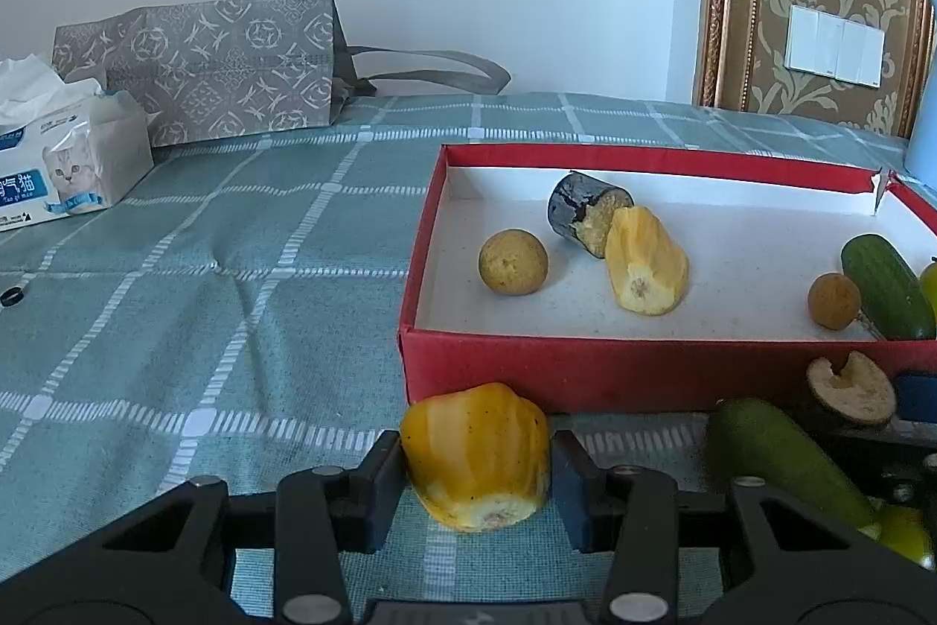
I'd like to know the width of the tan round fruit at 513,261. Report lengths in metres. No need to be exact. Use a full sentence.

The breadth of the tan round fruit at 513,261 is about 0.03 m.

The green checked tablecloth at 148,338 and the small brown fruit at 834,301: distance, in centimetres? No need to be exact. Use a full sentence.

The 3D distance between the green checked tablecloth at 148,338 and the small brown fruit at 834,301 comes to 31 cm.

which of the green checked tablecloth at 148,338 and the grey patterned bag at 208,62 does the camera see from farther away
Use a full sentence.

Depth comparison of the green checked tablecloth at 148,338 and the grey patterned bag at 208,62: the farther is the grey patterned bag.

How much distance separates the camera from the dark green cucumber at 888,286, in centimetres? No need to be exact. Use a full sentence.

Looking through the camera, the dark green cucumber at 888,286 is about 21 cm away.

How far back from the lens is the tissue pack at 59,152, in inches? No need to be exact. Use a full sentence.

From the lens, the tissue pack at 59,152 is about 12 in away.

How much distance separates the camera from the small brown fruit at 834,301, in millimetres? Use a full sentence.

In this image, the depth of the small brown fruit at 834,301 is roughly 215 mm.

